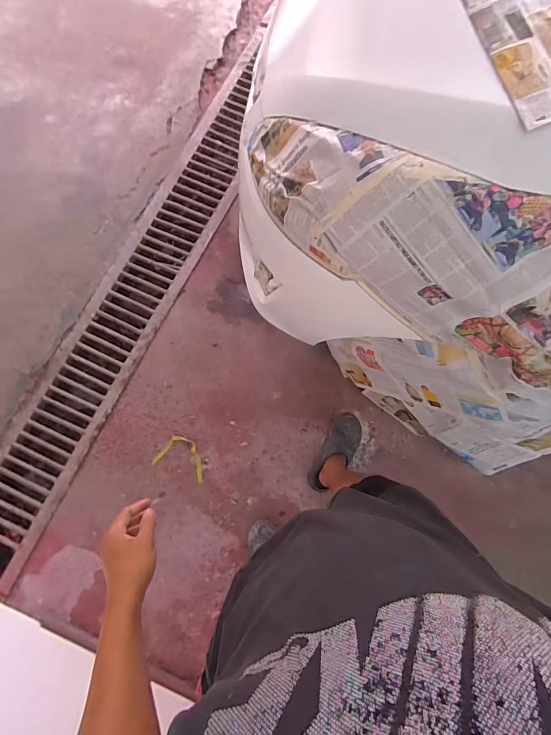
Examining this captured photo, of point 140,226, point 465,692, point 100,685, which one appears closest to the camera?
point 465,692

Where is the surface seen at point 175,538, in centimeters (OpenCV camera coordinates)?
(-35.9, 61.4, 139.1)

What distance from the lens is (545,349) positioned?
740mm

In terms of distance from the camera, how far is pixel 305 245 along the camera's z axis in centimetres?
80.7

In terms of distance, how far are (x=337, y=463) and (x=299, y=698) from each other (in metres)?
1.105

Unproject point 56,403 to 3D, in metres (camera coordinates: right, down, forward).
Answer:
(-0.861, 0.142, 1.525)

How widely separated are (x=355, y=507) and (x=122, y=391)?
111.9 cm

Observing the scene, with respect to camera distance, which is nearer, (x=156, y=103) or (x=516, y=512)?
(x=516, y=512)

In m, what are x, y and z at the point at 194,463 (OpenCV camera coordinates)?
(-0.296, 0.353, 1.426)

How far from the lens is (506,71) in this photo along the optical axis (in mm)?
607

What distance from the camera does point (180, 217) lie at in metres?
1.765

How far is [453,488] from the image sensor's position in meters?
1.470

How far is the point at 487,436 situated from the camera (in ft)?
3.849

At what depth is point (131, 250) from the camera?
1.647m

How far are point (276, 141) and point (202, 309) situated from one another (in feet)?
2.855

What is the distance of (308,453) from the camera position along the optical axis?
56.59 inches

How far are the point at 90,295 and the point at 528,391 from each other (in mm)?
1555

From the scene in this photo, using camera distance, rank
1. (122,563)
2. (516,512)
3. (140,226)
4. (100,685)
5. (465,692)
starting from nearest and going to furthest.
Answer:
(465,692)
(100,685)
(122,563)
(516,512)
(140,226)

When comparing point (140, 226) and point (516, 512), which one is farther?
point (140, 226)

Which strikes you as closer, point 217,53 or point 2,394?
point 2,394

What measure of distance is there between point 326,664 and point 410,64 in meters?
2.056

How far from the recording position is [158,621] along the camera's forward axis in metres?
1.330

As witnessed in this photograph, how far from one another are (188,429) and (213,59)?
182.3 cm
